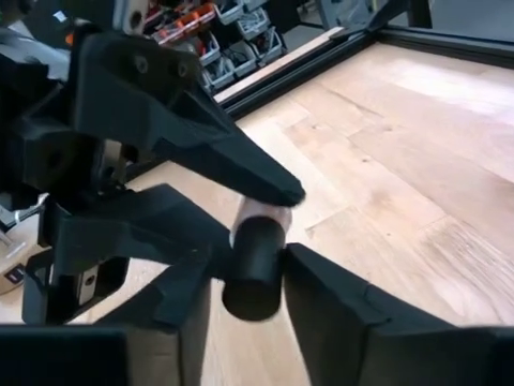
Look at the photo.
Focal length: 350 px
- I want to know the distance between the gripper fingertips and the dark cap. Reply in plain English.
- The distance from the fingertips to the dark cap is 1.7 cm.
